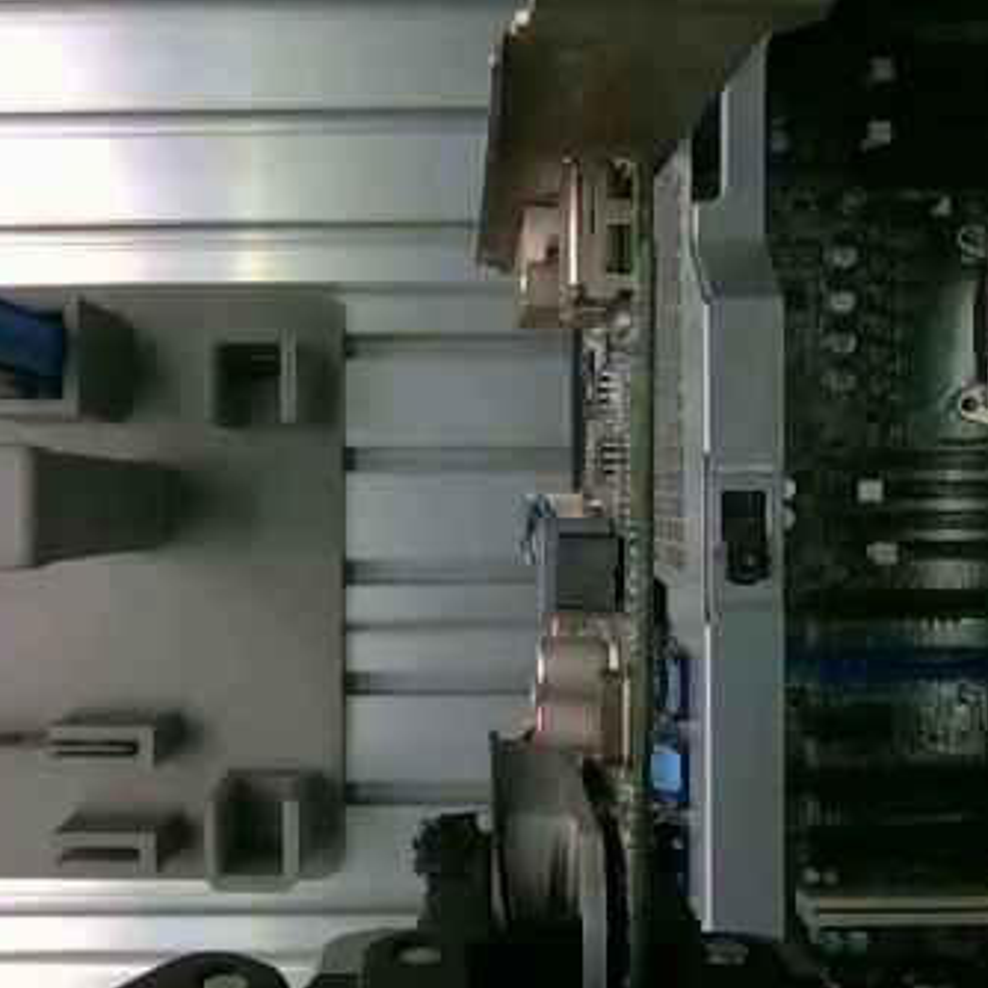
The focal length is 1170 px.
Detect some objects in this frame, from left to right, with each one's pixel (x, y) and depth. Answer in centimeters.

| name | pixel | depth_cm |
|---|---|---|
| gray plastic block | [102, 841] | 38.9 |
| gray plastic block | [264, 829] | 39.6 |
| gray plastic block | [264, 383] | 39.2 |

